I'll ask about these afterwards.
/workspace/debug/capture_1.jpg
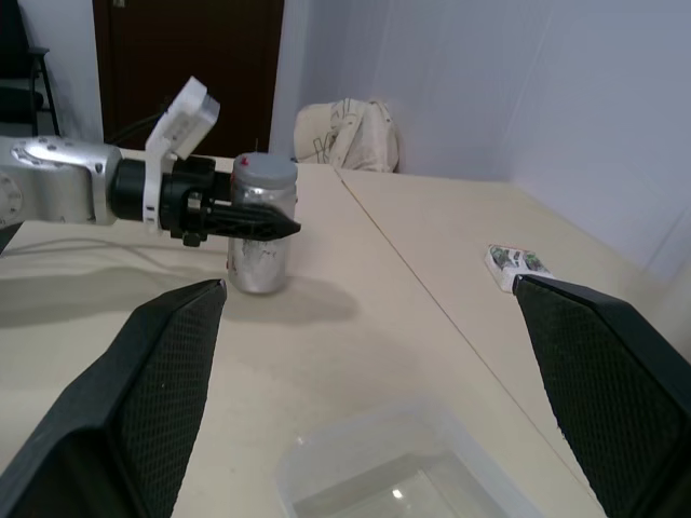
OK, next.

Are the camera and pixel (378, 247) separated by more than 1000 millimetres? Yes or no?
No

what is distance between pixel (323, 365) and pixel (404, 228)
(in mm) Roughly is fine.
Approx. 311 millimetres

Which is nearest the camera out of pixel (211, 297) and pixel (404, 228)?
Pixel (211, 297)

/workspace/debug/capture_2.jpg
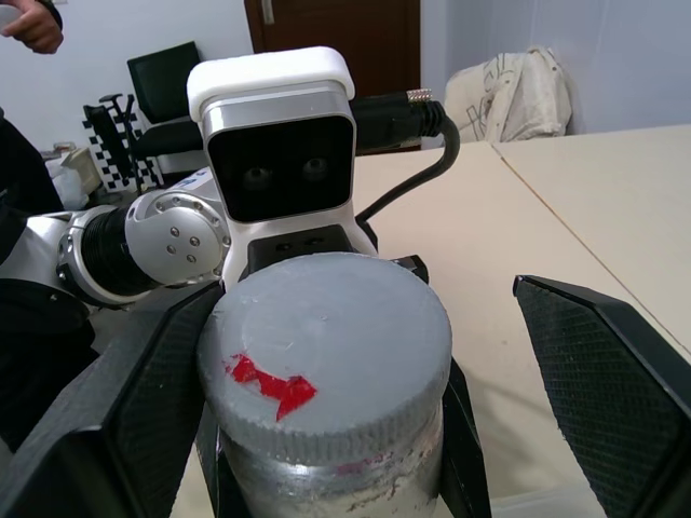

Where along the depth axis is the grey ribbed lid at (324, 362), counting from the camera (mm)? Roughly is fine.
Approx. 72 millimetres

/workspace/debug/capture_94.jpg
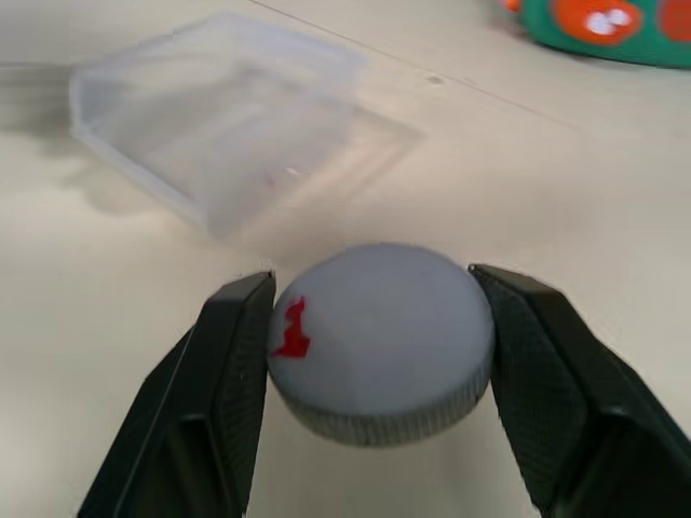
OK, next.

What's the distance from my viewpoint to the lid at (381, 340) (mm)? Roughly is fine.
Approx. 79 millimetres

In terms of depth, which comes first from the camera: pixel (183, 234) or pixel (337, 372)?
Pixel (337, 372)

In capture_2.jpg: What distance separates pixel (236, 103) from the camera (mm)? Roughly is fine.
Approx. 111 millimetres

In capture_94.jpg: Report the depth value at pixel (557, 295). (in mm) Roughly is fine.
Approx. 75 millimetres

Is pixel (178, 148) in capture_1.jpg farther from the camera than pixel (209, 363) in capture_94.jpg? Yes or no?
Yes

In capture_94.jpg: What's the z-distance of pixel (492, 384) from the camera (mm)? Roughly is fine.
Approx. 85 millimetres

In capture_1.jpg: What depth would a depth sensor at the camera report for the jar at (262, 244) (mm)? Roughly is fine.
Approx. 363 millimetres

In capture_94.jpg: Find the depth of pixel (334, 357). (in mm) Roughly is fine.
Approx. 78 millimetres

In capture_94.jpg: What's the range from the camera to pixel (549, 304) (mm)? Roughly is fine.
Approx. 72 millimetres

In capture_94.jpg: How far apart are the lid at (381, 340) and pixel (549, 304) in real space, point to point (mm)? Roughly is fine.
Approx. 30 millimetres

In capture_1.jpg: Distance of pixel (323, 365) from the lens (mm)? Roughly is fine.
Approx. 344 millimetres

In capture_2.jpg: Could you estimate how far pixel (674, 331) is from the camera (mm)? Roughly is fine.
Approx. 320 millimetres

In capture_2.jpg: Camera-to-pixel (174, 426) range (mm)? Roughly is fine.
Approx. 68 millimetres

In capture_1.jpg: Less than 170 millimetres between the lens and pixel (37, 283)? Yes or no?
No

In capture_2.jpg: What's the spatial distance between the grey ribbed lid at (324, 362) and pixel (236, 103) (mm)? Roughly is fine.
Approx. 74 millimetres

